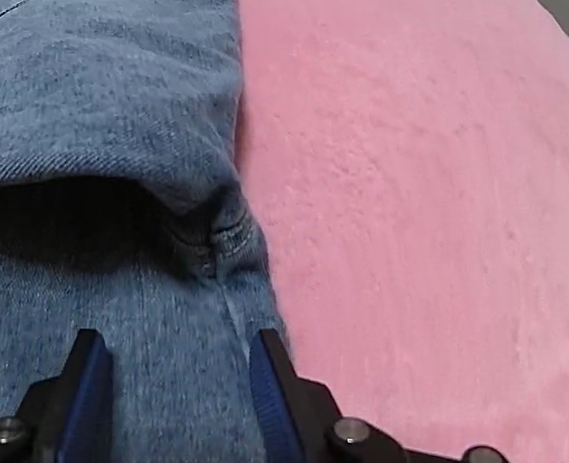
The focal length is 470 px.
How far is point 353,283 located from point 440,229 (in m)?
0.049

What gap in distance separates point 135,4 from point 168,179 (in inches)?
4.52

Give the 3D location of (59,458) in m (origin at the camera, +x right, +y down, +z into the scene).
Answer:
(-0.036, 0.039, 0.065)

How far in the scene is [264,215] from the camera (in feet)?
0.520

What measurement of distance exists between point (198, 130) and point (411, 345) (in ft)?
0.317

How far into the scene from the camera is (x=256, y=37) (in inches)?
8.43

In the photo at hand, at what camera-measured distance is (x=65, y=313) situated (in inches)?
4.54

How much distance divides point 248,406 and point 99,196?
0.254 ft

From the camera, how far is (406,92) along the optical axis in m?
0.221

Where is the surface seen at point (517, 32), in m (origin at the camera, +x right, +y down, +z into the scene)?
(0.201, -0.156, 0.325)

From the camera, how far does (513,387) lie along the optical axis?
0.494 ft

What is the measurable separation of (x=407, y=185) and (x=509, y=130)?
0.097 m

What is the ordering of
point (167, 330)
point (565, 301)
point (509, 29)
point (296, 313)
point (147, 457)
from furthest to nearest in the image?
point (509, 29) → point (565, 301) → point (296, 313) → point (167, 330) → point (147, 457)

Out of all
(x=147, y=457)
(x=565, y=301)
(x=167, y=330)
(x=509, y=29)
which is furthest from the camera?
(x=509, y=29)

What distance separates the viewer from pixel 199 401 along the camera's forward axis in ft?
0.366

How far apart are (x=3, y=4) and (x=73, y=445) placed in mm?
209

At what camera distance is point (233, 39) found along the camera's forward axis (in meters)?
0.188

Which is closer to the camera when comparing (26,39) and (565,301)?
(26,39)

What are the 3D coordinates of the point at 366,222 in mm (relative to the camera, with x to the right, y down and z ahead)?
(30, -3, 170)

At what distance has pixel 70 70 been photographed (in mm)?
134

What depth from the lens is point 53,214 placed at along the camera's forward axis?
0.128m

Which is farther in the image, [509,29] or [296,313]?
[509,29]

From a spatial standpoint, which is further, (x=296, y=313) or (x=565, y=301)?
(x=565, y=301)
